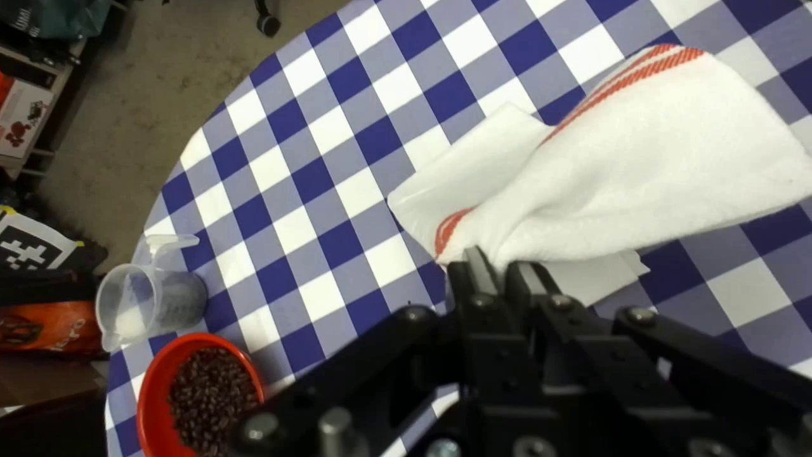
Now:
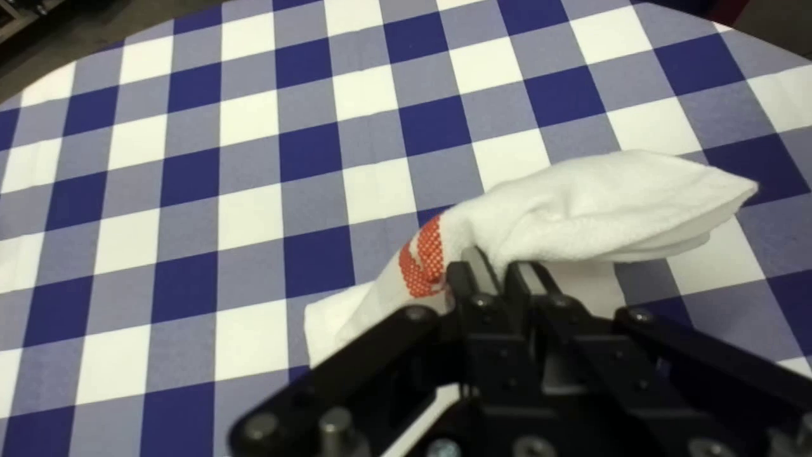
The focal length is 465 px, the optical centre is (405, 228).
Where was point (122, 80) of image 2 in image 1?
[238, 131]
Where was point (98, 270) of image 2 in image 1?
[286, 252]
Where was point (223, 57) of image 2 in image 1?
[295, 93]
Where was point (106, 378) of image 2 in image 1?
[320, 305]
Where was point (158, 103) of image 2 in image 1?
[271, 139]
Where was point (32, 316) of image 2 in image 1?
[263, 288]
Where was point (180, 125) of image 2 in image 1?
[289, 150]
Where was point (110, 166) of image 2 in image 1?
[261, 189]
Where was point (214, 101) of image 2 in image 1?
[304, 126]
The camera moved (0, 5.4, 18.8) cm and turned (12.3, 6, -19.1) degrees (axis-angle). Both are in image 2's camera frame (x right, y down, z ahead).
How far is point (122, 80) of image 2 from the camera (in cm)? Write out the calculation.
In image 1: (238, 131)
Lens distortion: small
With the camera's turn undone = (238, 131) rotated by (-12.3, -6, 19.1) degrees = (214, 171)
Disparity in x = 214 − 122 = 92 px
Pixels from centre = 214 − 405 = -191 px
Depth = (focal length × move right − pixels from centre × move ahead) / disparity = (465 × 0 − (-191) × 18.8) / 92 = (0 − (-3590.8)) / 92 = 3590.8 / 92 = 39.0 cm
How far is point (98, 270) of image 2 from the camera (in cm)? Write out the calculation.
In image 1: (286, 252)
Lens distortion: small
With the camera's turn undone = (286, 252) rotated by (-12.3, -6, 19.1) degrees = (211, 304)
Disparity in x = 211 − 98 = 113 px
Pixels from centre = 211 − 405 = -194 px
Depth = (focal length × move right − pixels from centre × move ahead) / disparity = (465 × 0 − (-194) × 18.8) / 113 = (0 − (-3647.2)) / 113 = 3647.2 / 113 = 32.3 cm
